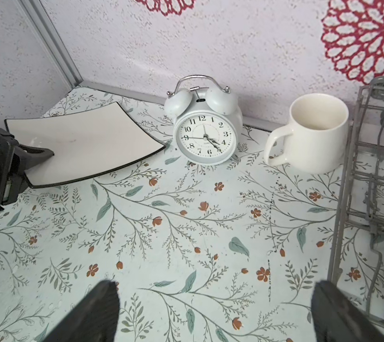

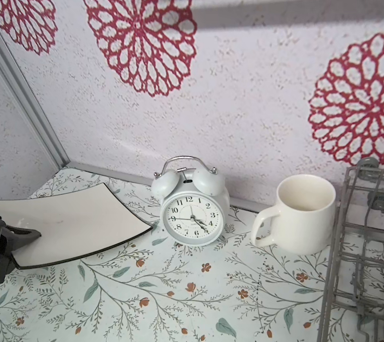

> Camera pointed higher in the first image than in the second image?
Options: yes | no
no
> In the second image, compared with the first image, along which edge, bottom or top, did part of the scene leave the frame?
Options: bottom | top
bottom
